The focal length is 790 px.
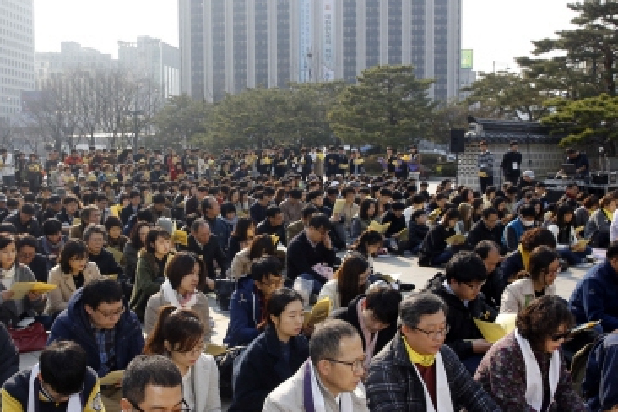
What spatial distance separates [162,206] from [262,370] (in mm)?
7174

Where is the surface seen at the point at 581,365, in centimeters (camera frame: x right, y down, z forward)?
(168, 99, 497)

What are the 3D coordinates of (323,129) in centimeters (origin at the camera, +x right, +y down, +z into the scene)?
(74, -410, 4277)

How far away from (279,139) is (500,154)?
66.1ft

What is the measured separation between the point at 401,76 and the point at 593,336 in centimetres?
3022

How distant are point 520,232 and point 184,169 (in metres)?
17.9

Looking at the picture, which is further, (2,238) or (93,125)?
(93,125)

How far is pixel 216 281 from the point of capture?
8443 millimetres

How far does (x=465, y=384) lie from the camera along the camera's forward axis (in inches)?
152

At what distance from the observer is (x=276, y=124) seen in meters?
41.7

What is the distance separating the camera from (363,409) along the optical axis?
328 cm

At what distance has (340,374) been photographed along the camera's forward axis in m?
3.08

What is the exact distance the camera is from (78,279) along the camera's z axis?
21.6 feet

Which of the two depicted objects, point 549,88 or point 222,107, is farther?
point 222,107

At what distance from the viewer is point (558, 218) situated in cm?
1144

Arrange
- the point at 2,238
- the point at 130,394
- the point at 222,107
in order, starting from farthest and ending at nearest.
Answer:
1. the point at 222,107
2. the point at 2,238
3. the point at 130,394

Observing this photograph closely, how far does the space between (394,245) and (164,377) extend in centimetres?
977

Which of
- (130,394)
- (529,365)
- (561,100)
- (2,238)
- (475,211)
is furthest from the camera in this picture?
(561,100)

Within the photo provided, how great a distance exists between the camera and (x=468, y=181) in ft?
73.8

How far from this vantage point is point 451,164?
3029cm

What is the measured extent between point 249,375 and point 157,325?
0.60 m

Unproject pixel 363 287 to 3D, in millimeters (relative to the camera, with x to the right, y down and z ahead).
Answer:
(367, 553, 5368)

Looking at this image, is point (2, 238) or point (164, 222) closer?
point (2, 238)
